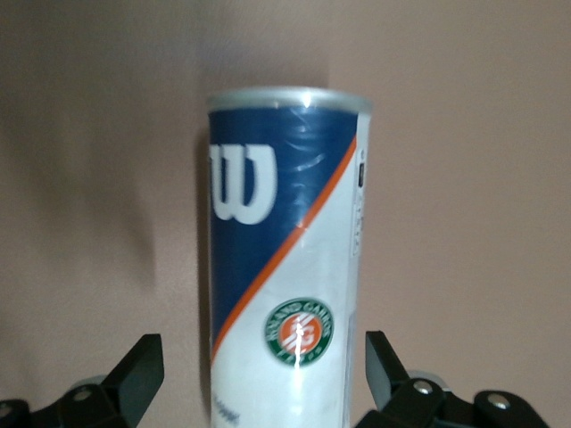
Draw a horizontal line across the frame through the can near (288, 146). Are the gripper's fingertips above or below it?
Below.

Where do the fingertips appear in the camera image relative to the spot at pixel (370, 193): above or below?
Below.

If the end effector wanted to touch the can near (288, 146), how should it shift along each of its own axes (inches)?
0.4 in right; 3.5 in up; 1.1 in back.

